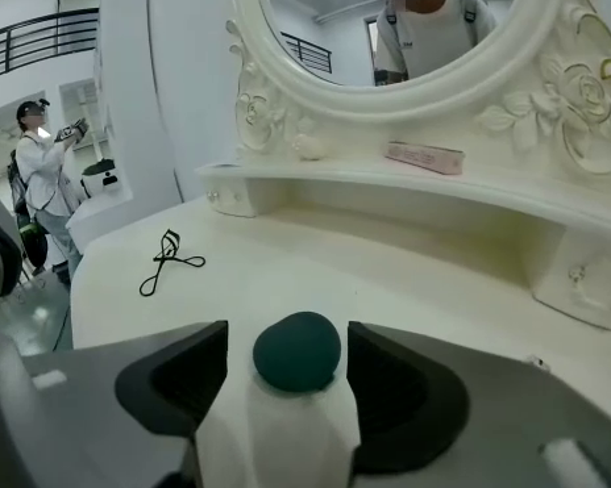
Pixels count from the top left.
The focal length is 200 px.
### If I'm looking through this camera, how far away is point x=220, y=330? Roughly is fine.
9 centimeters

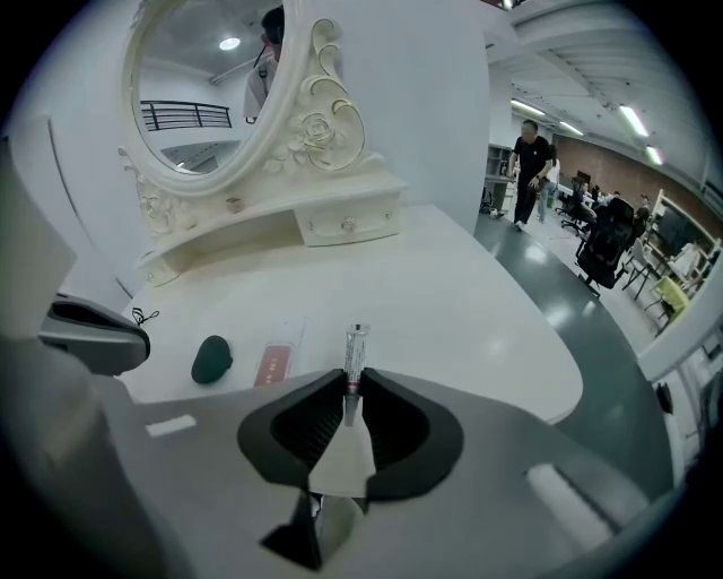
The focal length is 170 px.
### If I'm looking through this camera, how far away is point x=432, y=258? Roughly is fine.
23 centimeters

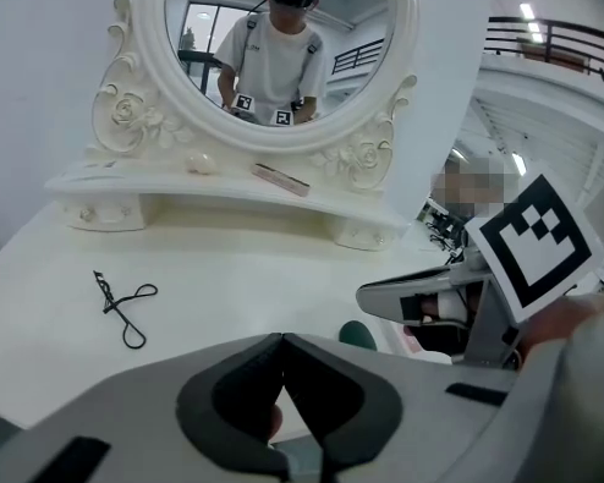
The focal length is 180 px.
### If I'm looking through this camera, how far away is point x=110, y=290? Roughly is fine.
15 centimeters

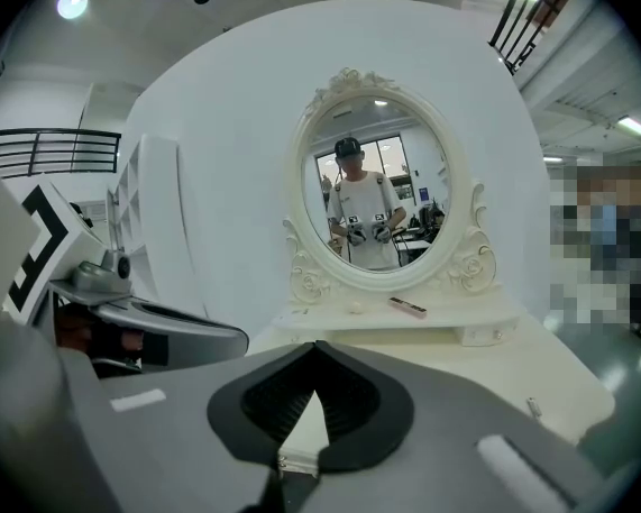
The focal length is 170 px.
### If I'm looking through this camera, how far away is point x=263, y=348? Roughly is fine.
52 centimeters

